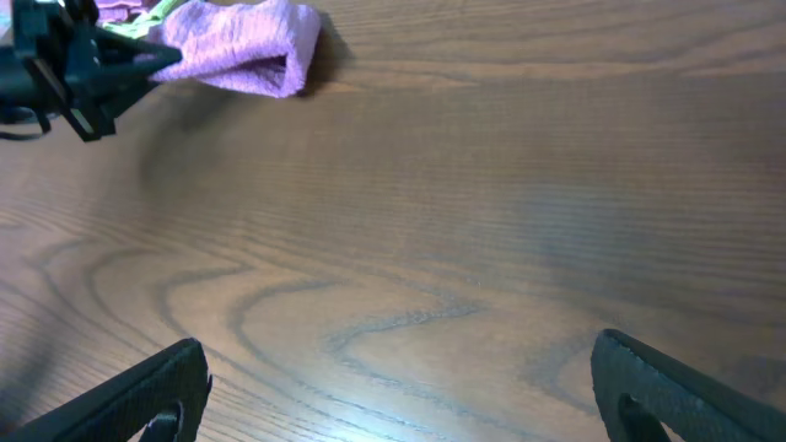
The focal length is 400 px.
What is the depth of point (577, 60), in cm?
30.4
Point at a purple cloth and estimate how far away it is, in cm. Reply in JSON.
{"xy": [247, 43], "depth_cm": 34.8}
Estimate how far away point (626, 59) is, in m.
0.29
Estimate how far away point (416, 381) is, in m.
0.26
